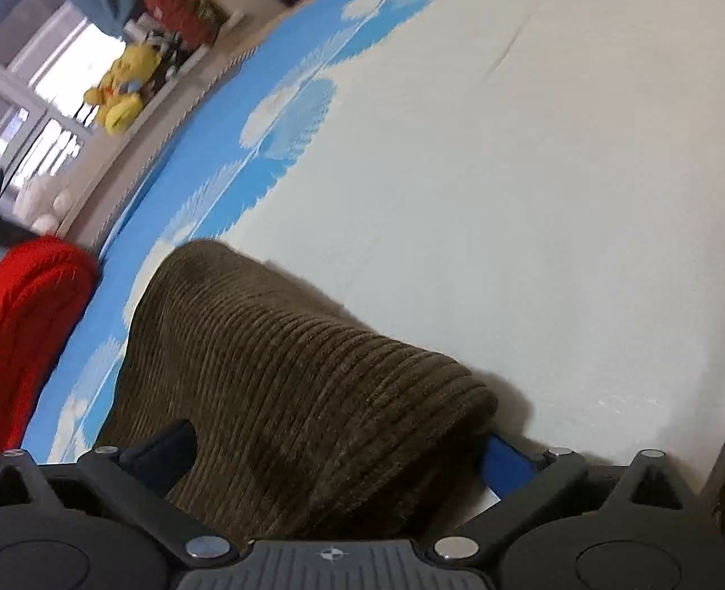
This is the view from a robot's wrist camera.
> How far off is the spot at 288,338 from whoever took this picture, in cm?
~15.0 cm.
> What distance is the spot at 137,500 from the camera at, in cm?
~6.3 cm.
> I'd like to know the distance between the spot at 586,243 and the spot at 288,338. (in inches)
~5.1 in.
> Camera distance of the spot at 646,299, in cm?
~13.4 cm.
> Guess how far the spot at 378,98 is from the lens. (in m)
~0.373 m.
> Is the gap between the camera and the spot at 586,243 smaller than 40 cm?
Yep.
